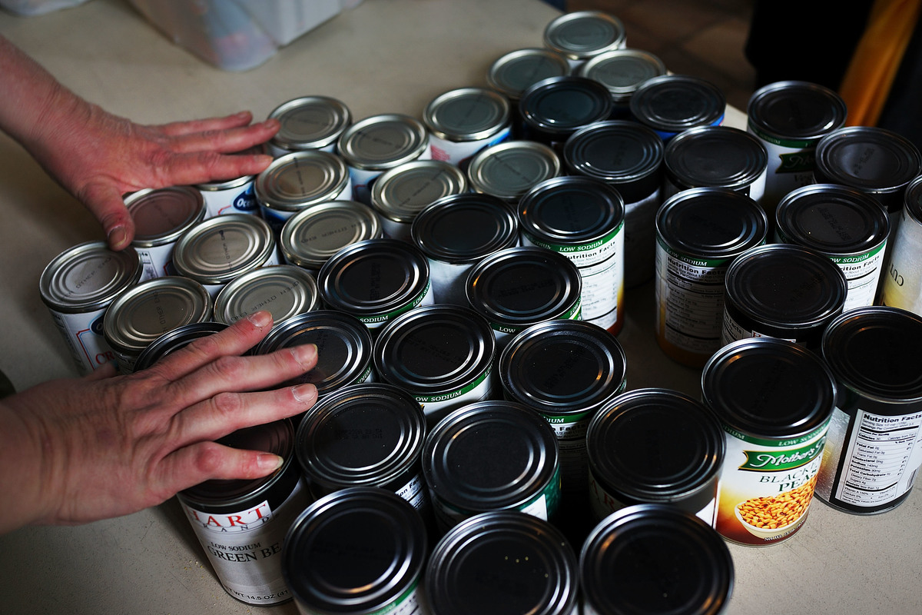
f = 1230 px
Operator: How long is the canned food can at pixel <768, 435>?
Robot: around 0.117 meters
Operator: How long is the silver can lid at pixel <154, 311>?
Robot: around 0.076 meters
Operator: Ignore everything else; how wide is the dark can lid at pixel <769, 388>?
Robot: around 0.077 meters
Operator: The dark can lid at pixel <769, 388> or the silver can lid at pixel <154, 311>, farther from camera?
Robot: the silver can lid
